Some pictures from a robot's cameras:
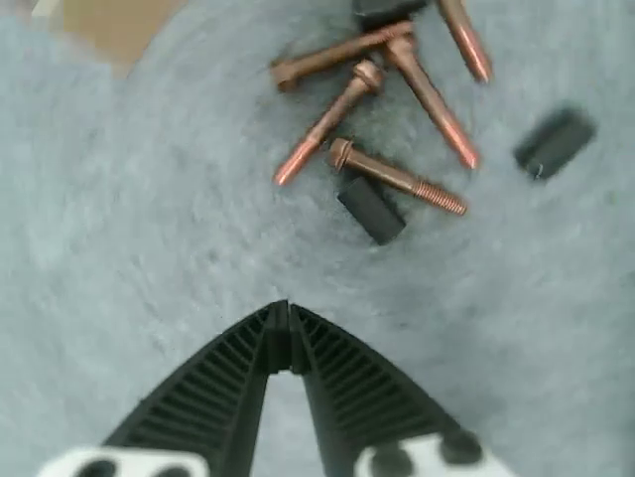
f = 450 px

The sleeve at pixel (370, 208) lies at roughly 22.2 centimeters from the camera.
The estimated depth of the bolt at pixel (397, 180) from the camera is 22.5 centimeters.
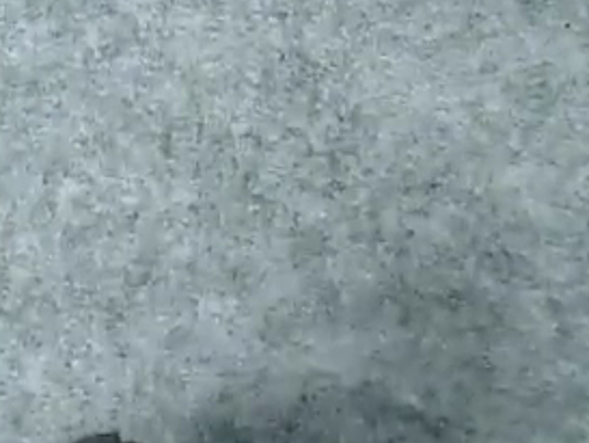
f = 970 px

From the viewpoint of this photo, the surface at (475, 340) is 19.3 centimeters away.
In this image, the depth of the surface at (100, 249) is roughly 19.4 centimeters.
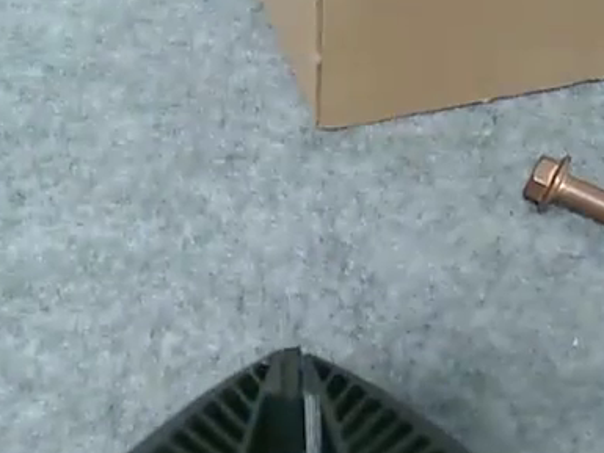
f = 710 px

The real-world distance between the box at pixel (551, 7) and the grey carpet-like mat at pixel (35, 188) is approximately 18.6 centimeters.
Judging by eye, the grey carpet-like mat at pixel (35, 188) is 24.3 centimeters from the camera.
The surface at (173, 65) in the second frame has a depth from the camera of 21.9 centimeters.
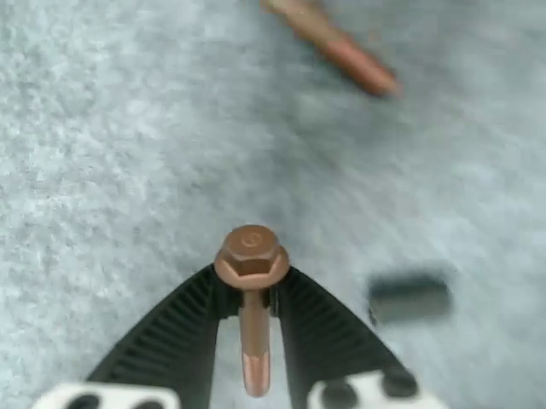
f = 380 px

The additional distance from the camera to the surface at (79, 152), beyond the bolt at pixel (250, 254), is 3.3 centimeters.
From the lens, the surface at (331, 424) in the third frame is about 10.8 centimeters away.
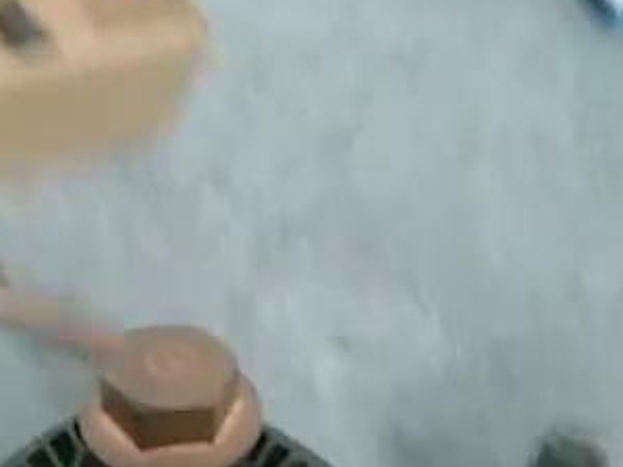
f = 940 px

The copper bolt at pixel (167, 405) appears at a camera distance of 10.8 centimeters.
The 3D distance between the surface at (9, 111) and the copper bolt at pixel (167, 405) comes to 27.5 centimeters.
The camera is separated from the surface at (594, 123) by 58.6 centimeters.
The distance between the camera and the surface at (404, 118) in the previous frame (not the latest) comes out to 14.5 centimeters.
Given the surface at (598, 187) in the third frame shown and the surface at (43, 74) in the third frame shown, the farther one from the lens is the surface at (43, 74) in the third frame shown.
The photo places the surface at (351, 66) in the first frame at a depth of 23.5 centimeters.
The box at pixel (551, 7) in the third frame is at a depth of 24.3 centimeters.
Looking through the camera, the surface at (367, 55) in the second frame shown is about 22.6 centimeters away.
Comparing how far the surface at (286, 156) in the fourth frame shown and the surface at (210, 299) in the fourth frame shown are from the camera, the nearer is the surface at (210, 299) in the fourth frame shown.
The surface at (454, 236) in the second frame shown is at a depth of 20.4 centimeters.
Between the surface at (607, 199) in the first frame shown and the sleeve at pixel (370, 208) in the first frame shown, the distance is 12.0 centimeters.
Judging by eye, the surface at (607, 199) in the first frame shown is 22.6 centimeters from the camera.
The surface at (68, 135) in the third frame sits 25.9 centimeters from the camera.
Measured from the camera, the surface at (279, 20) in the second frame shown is 22.9 centimeters away.
